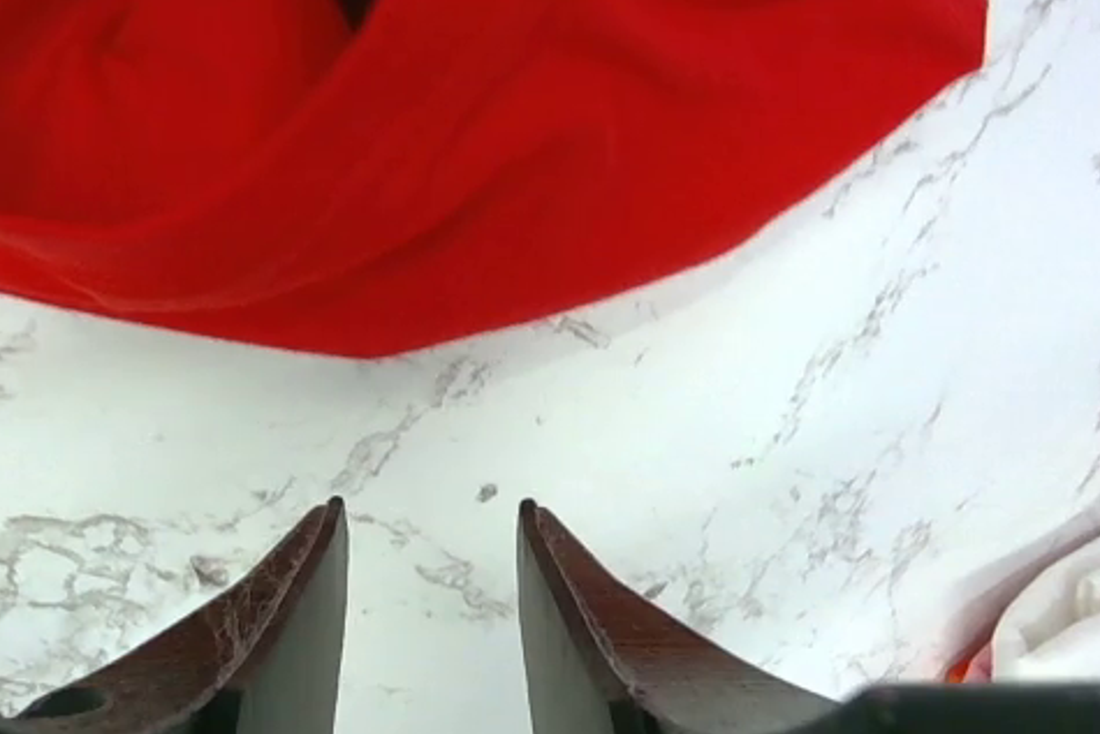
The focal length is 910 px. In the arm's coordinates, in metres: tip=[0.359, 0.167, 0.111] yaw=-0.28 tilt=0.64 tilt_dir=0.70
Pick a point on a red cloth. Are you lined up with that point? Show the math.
Red cloth: at (77, 70)
Where the gripper would land, going straight down: (280, 367)
Offset right in the image: about -0.042 m
Offset up in the image: about 0.072 m
Image right, in the arm's axes = (cos(yaw), sin(yaw)) = (cos(-0.28), sin(-0.28)) = (0.961, -0.276)
Image up, in the arm's axes = (-sin(yaw), cos(yaw)) = (0.276, 0.961)
Move = offset right * image right + offset up * image up = -0.042 * (0.961, -0.276) + 0.072 * (0.276, 0.961) = (-0.020, 0.081) m
New position = tip + move = (0.359, 0.167) + (-0.020, 0.081) = (0.339, 0.248) m
Distance to move = sqrt((-0.020)^2 + 0.081^2) = 0.083 m
Lined up (within 0.02 m)? 0.083 >= 0.02, so no
